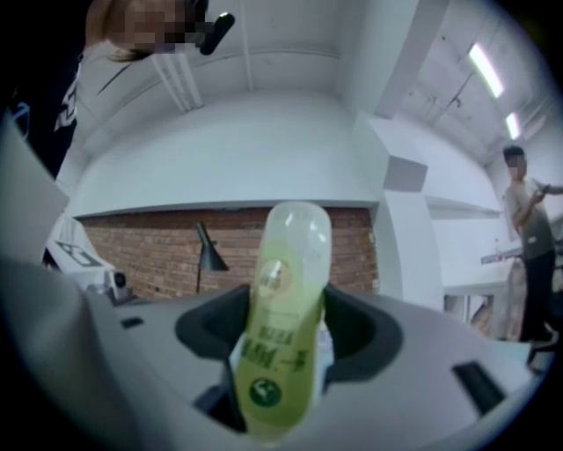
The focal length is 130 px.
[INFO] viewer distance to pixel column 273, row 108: 42.7 in
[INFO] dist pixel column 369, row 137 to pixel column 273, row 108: 36.7 in
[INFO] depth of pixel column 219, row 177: 30.7 in
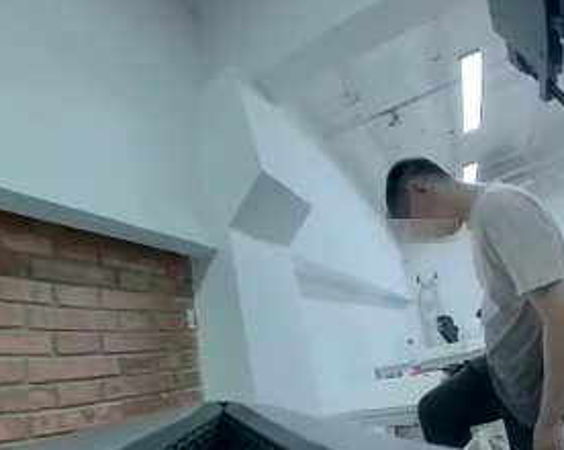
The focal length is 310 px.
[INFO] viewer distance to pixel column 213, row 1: 62.7 in
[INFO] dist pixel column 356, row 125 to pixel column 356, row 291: 72.7 in
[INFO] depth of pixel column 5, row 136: 18.5 in
